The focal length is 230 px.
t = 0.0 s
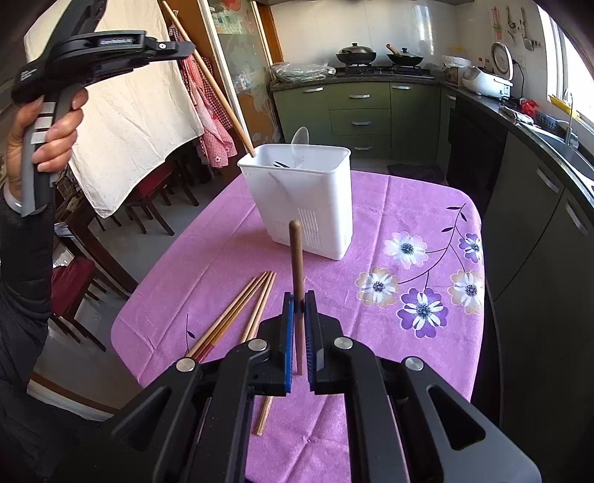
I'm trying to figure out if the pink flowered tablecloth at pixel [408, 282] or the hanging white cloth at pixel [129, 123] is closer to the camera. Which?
The pink flowered tablecloth.
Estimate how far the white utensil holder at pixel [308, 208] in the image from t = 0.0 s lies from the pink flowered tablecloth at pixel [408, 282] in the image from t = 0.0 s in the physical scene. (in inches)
7 inches.
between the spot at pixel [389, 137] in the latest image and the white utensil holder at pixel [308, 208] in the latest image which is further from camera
The spot at pixel [389, 137] in the latest image.
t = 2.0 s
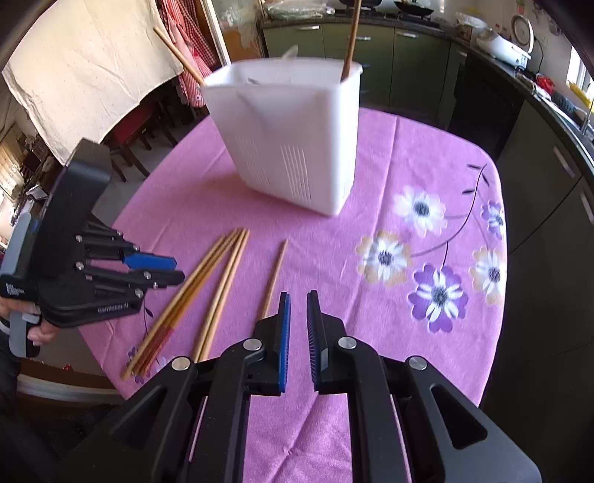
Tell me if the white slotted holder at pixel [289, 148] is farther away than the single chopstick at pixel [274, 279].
Nope.
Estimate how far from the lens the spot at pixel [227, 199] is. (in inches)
12 inches.
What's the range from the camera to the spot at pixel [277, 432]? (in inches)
6 inches.
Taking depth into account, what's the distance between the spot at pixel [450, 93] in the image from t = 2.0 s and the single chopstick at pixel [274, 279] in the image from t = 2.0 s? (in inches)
66 inches.
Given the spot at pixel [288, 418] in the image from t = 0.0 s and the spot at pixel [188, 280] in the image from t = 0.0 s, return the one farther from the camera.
The spot at pixel [188, 280] in the image from t = 0.0 s.
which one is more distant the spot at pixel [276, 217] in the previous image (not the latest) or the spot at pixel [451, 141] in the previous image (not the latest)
The spot at pixel [451, 141] in the previous image (not the latest).
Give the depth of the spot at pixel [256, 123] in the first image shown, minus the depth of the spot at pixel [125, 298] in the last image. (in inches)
48 inches.
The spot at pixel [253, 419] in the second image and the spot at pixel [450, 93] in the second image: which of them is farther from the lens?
The spot at pixel [450, 93] in the second image.
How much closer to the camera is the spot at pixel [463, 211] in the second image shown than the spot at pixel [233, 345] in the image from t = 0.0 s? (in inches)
2 inches.
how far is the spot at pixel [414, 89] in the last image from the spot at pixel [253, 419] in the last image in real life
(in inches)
75 inches.
